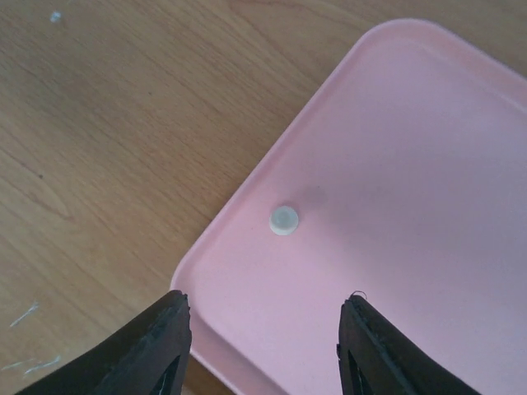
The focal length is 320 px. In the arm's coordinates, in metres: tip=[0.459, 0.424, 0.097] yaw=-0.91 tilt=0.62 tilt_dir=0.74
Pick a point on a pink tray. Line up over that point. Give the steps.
Pink tray: at (399, 166)
Going straight down, the gripper lands at: (277, 285)
Error right in the picture ~ 0.068 m
Error up in the picture ~ 0.065 m
Picture right, in the arm's axes = (cos(yaw), sin(yaw)) = (cos(-0.91), sin(-0.91)) = (0.614, -0.790)
Picture up, in the arm's axes = (-sin(yaw), cos(yaw)) = (0.790, 0.614)
Move = error right * picture right + error up * picture up = 0.068 * (0.614, -0.790) + 0.065 * (0.790, 0.614) = (0.093, -0.014) m
New position = tip + move = (0.459, 0.424) + (0.093, -0.014) = (0.552, 0.410) m
Distance to move = sqrt(0.093**2 + (-0.014)**2) = 0.094 m
Lined up before the move (within 0.02 m)? 0.094 >= 0.02, so no
